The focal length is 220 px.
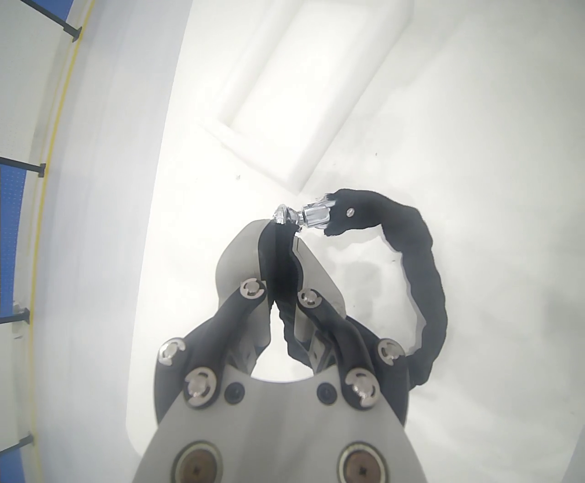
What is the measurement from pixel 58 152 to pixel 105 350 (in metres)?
1.834

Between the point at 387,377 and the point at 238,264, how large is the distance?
7.0 centimetres

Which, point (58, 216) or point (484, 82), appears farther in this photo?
point (58, 216)

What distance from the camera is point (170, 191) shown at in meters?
0.366

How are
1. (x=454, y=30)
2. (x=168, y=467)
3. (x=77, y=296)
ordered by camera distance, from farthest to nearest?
1. (x=77, y=296)
2. (x=454, y=30)
3. (x=168, y=467)

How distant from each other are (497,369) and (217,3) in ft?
2.100

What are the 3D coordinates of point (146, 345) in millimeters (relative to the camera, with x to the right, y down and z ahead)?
(-238, 180, 367)

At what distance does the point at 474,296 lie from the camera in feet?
0.639

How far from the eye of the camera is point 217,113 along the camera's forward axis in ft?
0.923

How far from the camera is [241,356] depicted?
76 millimetres

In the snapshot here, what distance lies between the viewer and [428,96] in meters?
0.220

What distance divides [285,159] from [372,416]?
0.227 m

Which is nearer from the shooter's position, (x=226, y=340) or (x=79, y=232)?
(x=226, y=340)

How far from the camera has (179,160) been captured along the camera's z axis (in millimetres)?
363

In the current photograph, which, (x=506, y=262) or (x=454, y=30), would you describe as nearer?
(x=506, y=262)

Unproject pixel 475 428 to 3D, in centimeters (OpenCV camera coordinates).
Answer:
(18.0, 17.6, 18.4)

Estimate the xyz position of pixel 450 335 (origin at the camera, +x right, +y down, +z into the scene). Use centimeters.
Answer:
(15.8, 9.0, 20.1)

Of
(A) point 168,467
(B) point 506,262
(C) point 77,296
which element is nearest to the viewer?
(A) point 168,467

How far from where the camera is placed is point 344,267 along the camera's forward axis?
24.8 centimetres

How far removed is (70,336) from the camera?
1560 millimetres

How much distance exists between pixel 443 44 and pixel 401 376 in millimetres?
324

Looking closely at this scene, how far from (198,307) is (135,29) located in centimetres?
229.3

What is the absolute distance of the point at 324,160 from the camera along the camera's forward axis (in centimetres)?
26.5
